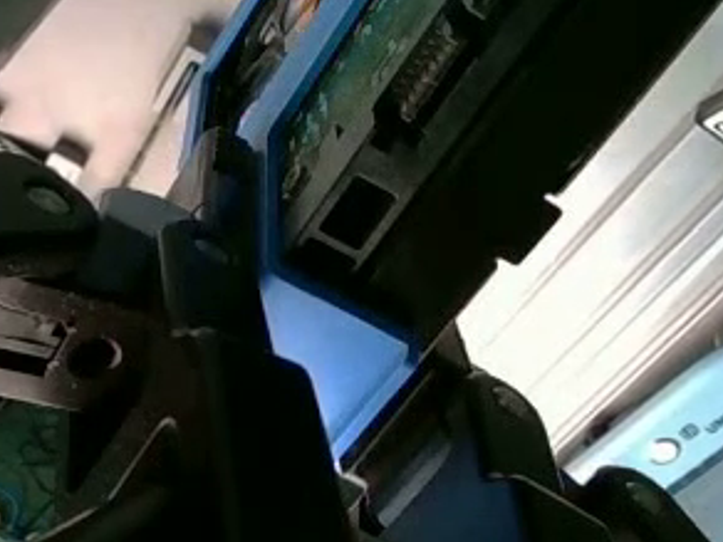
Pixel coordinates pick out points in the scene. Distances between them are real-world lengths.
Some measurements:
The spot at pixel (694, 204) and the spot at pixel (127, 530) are nineteen inches apart.
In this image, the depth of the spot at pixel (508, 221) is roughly five inches.
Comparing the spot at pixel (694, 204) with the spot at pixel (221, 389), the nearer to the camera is the spot at pixel (221, 389).
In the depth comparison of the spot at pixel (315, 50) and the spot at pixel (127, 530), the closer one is the spot at pixel (127, 530).
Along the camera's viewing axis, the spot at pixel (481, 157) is five inches out.
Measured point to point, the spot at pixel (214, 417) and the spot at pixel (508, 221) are two inches apart.
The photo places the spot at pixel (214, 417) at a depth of three inches.
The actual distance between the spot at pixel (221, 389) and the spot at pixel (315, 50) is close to three inches.
